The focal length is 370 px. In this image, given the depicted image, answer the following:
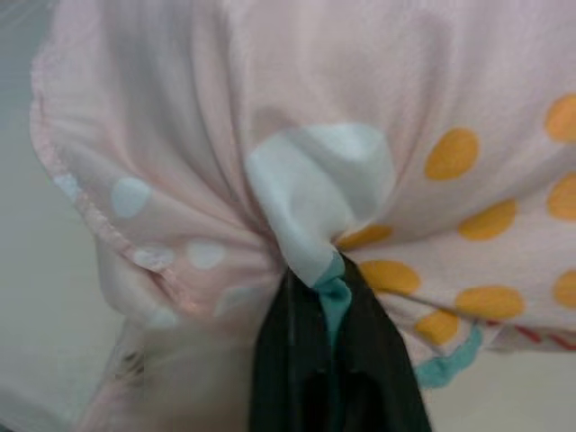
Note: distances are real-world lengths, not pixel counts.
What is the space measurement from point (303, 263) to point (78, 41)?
0.104 m

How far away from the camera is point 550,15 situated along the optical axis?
0.069m

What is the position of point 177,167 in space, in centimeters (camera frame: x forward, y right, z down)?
(10.2, -3.1, -1.2)

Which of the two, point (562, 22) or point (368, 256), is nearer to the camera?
point (562, 22)

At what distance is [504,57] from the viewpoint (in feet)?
0.236

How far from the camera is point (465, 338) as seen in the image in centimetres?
9.8

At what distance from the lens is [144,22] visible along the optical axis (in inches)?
3.82

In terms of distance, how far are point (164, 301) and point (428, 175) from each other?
0.275ft

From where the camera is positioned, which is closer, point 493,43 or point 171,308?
point 493,43

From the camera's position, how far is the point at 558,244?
0.263ft

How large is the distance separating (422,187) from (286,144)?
3.3 centimetres

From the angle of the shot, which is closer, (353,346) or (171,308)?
(353,346)

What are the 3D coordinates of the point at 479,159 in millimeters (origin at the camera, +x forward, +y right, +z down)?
(77, 41, -11)

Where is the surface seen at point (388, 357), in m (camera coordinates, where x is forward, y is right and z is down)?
(0.069, 0.019, 0.028)

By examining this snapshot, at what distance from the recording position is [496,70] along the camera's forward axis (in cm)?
7.3

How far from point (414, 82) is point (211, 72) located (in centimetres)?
4.3

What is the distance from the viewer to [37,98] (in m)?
0.119

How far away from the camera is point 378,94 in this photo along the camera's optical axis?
0.245 feet

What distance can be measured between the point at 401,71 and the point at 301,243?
41mm

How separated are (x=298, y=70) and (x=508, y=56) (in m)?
0.042

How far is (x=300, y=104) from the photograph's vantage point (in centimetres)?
7.4
